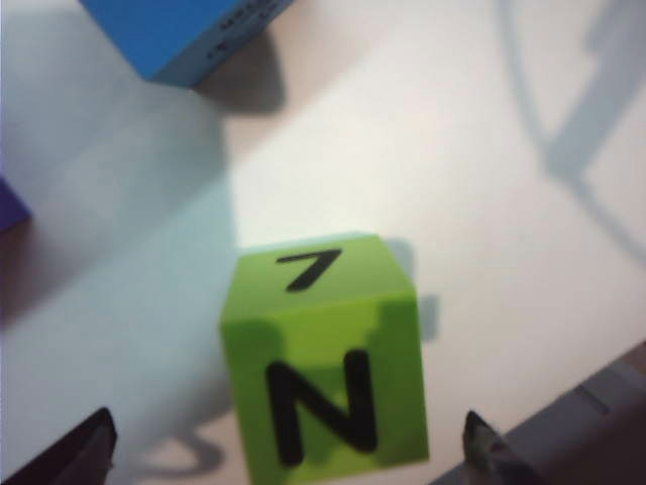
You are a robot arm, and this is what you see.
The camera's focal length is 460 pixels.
(1) What's the fingertip-to-target distance if the target is the blue block @ <174, 40>? Reply in plain English.
Solution: 8.3 cm away.
